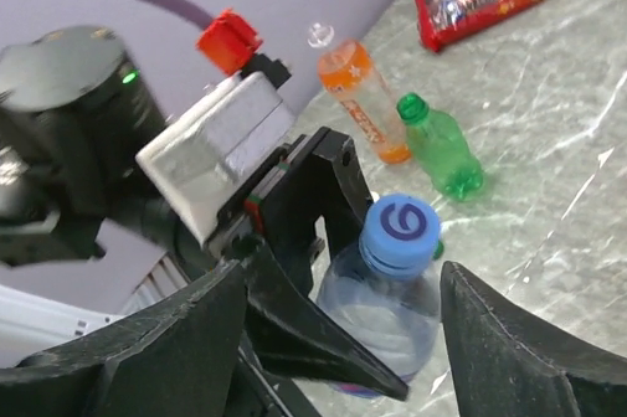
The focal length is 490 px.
If only a small patch of counter is free, is the blue cap at column 400, row 237 the worse one to put there rather than the orange bottle at column 350, row 76?
No.
If the image is covered over from the top downward, is the orange bottle at column 350, row 76 hidden before the blue cap at column 400, row 237?
Yes.
Sorting items by how far they are from the camera, farthest first, does the green cap at column 414, row 109 come after the blue cap at column 400, row 237?
No.
Viewing this photo on a small screen that starts at the top and scrolls down, which of the green cap at column 414, row 109 or the blue cap at column 400, row 237 comes into view first?
The green cap.
Leaving out the nearer of the blue cap at column 400, row 237 and the green cap at column 414, row 109 to the camera, is the blue cap at column 400, row 237 the one left?
No.
Should a claim that the orange bottle at column 350, row 76 takes up less space than the blue cap at column 400, row 237 be corrected?
Yes.
